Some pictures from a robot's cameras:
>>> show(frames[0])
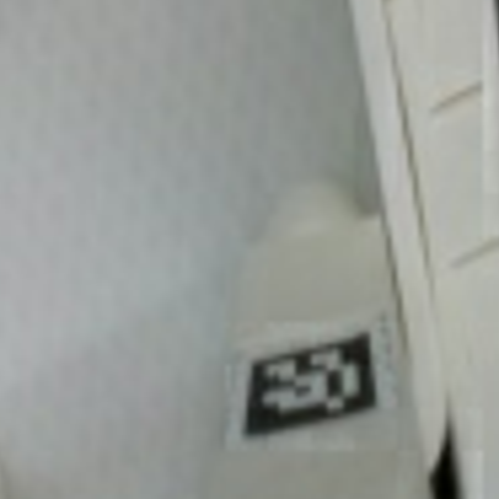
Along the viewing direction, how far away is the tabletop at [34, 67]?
Approximately 209 mm
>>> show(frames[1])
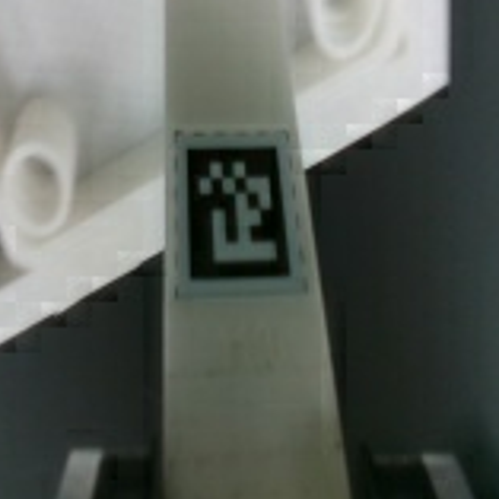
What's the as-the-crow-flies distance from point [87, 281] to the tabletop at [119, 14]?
Approximately 86 mm
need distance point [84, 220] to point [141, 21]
Approximately 67 mm
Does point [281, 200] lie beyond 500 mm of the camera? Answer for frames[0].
No
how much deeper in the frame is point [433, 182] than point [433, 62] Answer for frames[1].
Approximately 69 mm
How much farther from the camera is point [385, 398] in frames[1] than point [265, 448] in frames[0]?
281 mm
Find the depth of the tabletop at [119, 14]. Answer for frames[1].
Approximately 252 mm
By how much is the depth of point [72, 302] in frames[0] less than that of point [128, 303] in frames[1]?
112 mm
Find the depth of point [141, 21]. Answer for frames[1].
Approximately 255 mm
